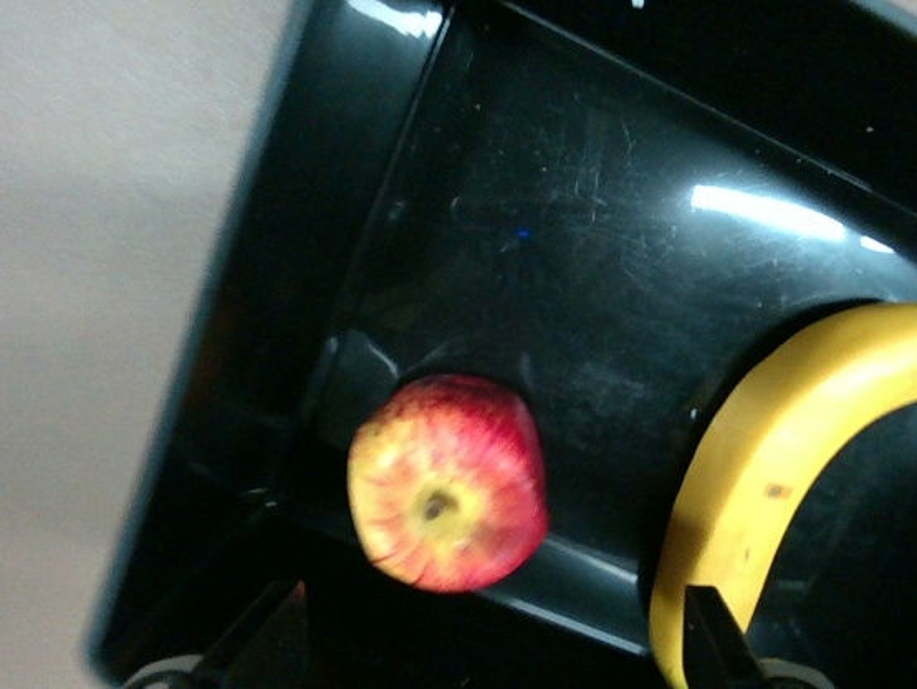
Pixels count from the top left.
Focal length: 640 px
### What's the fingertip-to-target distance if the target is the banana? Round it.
12 centimetres

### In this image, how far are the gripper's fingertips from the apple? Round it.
5 centimetres

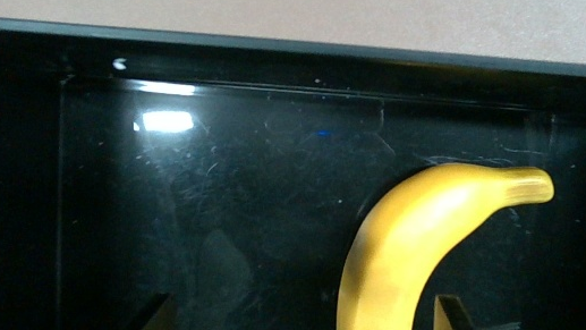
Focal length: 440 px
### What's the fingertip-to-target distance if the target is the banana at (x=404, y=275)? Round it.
6 centimetres

